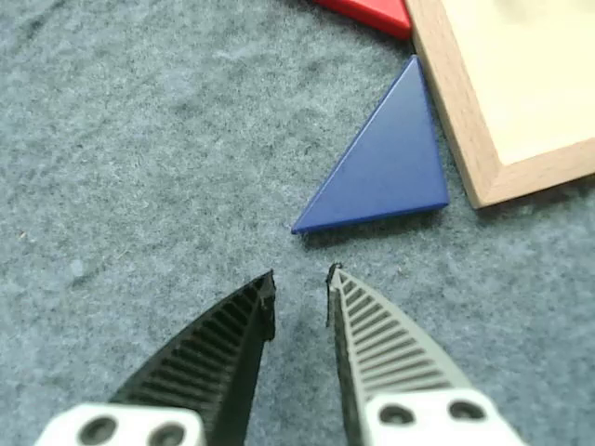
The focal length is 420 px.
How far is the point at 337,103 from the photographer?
0.455ft

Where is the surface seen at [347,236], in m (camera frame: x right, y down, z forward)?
(0.016, 0.004, 0.135)

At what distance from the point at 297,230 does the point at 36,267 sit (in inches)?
3.79

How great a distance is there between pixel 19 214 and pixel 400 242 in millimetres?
135

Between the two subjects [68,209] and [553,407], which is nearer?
[553,407]

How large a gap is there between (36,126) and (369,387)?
0.487 feet

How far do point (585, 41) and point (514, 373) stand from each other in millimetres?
102

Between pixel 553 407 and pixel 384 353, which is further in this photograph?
pixel 553 407

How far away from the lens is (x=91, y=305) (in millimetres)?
146

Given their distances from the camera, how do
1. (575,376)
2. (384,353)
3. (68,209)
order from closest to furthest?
(384,353), (575,376), (68,209)

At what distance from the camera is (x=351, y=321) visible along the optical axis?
9.6 cm

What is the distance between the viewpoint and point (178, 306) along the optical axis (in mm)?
142

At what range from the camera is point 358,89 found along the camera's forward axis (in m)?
0.138

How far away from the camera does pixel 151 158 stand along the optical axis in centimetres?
14.7

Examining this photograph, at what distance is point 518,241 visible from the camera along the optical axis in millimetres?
128

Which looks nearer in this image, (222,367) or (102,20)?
(222,367)

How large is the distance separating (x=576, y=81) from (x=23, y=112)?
0.188 meters

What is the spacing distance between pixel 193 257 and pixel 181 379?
6.0 cm

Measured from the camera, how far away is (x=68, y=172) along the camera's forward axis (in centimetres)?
15.1

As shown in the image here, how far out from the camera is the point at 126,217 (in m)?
0.147

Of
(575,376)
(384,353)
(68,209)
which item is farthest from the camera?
(68,209)

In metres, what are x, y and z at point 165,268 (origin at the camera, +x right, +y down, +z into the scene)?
(-0.045, 0.015, 0.143)

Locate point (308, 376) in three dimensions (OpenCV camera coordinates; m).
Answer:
(0.004, 0.049, 0.134)
